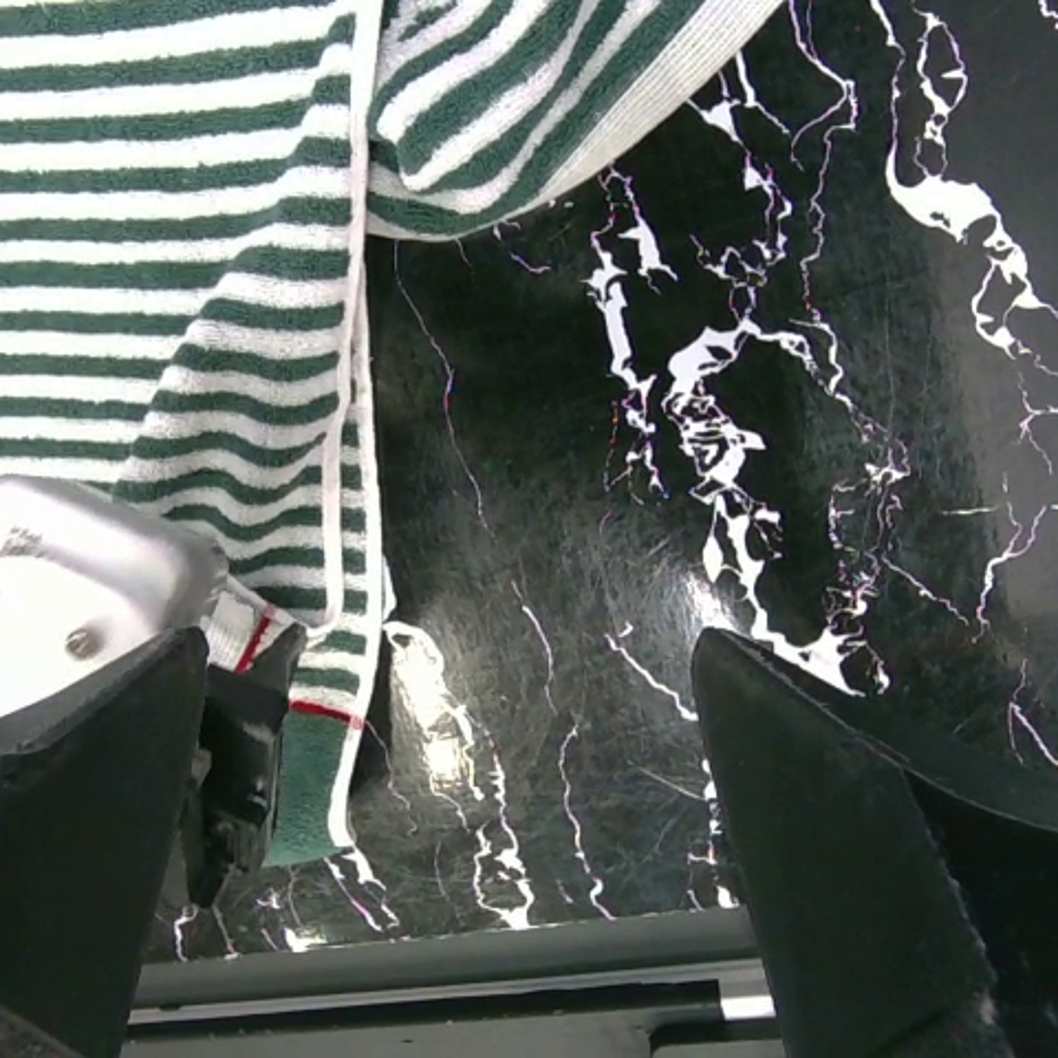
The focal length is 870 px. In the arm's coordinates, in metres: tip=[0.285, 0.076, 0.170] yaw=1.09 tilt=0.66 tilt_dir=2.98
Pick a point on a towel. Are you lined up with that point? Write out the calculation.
Towel: at (155, 177)
Spot straight below the gripper: (559, 481)
Offset right in the picture ≈ -0.135 m
Offset up in the picture ≈ 0.103 m
Picture right, in the arm's axes = (cos(yaw), sin(yaw)) = (cos(1.09), sin(1.09)) = (0.462, 0.887)
Picture up, in the arm's axes = (-sin(yaw), cos(yaw)) = (-0.887, 0.462)
Move = offset right × picture right + offset up × picture up = -0.135 × (0.462, 0.887) + 0.103 × (-0.887, 0.462) = (-0.154, -0.072) m
New position = tip + move = (0.285, 0.076) + (-0.154, -0.072) = (0.131, 0.004) m
Distance to move = √((-0.154)² + (-0.072)²) = 0.170 m
Lined up (within 0.02 m)? 0.170 ≥ 0.02, so no
